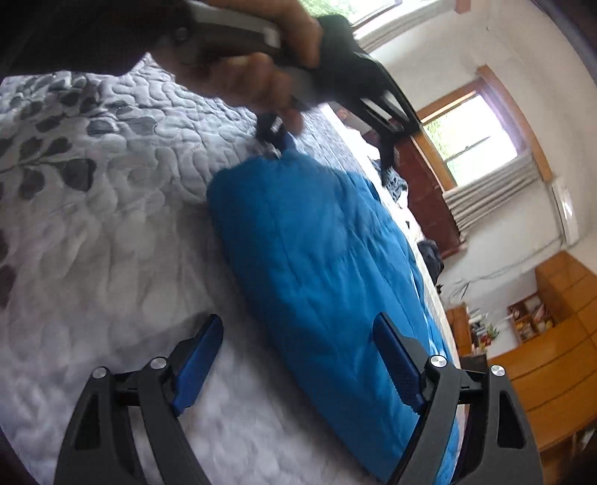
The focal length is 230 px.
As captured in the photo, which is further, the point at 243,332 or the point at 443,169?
the point at 443,169

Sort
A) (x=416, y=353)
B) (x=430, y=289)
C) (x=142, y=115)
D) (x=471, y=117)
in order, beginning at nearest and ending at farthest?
(x=416, y=353), (x=142, y=115), (x=430, y=289), (x=471, y=117)

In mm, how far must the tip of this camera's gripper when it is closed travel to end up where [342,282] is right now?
33

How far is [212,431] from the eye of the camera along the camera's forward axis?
72mm

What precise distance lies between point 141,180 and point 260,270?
79mm

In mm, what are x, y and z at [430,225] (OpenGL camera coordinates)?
(1607, 350, -2430)

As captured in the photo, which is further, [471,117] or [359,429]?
[471,117]

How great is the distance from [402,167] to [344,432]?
283.1cm

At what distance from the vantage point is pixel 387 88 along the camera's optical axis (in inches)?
5.22

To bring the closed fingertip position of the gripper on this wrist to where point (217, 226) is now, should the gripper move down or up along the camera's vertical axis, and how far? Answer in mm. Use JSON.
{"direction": "up", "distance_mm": 52}

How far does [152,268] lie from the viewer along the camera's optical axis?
86mm

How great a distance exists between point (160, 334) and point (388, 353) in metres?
0.10

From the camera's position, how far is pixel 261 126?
0.626ft

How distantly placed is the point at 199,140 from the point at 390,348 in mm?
169

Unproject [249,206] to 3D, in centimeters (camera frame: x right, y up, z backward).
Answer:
(-2.4, 2.4, -11.1)

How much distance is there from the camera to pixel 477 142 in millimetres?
1915

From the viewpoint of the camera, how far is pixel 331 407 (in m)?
0.10

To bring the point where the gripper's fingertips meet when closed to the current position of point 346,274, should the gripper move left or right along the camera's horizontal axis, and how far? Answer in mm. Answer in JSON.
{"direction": "right", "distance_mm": 26}

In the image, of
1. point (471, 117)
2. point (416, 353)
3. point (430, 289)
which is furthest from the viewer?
point (471, 117)

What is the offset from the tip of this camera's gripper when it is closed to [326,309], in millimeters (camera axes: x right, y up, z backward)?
(13, 10, 21)

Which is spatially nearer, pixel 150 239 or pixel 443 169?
pixel 150 239

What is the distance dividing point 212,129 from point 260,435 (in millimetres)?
201

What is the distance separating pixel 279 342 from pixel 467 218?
294.3cm

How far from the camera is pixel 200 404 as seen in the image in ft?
0.25

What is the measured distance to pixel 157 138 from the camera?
0.11 meters

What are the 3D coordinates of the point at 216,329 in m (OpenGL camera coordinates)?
(-0.035, -0.033, -0.091)

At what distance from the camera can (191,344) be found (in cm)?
7.4
